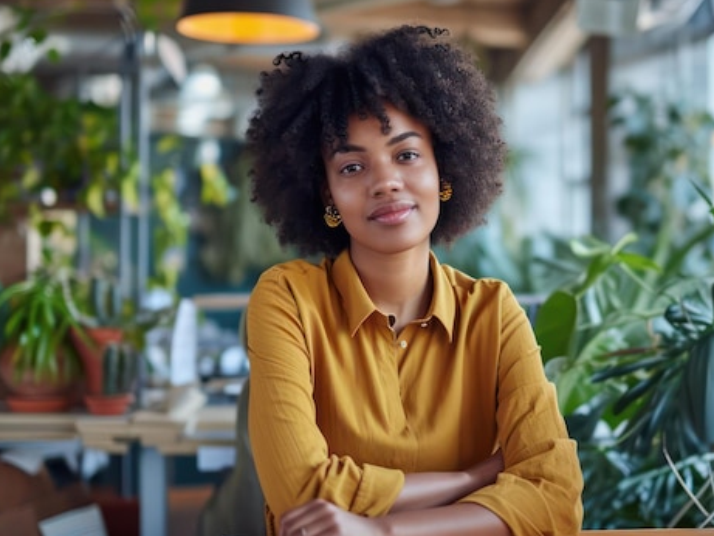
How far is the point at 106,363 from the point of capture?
2.73m

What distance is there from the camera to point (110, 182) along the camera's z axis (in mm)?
3155

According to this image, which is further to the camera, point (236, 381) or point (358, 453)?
point (236, 381)

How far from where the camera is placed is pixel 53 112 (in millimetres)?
3134

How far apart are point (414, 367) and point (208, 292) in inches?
313

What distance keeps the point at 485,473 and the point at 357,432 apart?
0.21m

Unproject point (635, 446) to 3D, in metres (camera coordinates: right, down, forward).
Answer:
(0.59, 0.38, 2.06)

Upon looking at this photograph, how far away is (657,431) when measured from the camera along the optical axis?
2020mm

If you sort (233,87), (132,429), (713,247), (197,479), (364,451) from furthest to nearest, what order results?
(233,87)
(197,479)
(713,247)
(132,429)
(364,451)

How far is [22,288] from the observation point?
2.78 m

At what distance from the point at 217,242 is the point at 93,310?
648 cm

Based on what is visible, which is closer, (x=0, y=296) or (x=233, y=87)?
(x=0, y=296)

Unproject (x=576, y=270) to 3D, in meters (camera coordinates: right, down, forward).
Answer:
(0.66, 0.01, 2.95)

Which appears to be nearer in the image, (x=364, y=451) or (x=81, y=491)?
(x=364, y=451)

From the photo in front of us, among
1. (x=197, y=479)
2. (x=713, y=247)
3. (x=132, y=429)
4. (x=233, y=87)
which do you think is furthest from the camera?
(x=233, y=87)

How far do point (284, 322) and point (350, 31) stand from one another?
709cm

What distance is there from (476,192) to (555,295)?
451 millimetres

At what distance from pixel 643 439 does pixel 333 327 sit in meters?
0.78

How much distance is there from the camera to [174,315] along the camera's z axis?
299 cm

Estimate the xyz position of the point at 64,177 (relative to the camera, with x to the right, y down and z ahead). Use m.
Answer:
(-0.92, -0.28, 3.14)

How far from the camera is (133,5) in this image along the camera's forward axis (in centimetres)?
332

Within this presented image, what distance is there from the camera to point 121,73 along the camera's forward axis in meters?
3.34

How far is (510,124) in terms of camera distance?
877cm
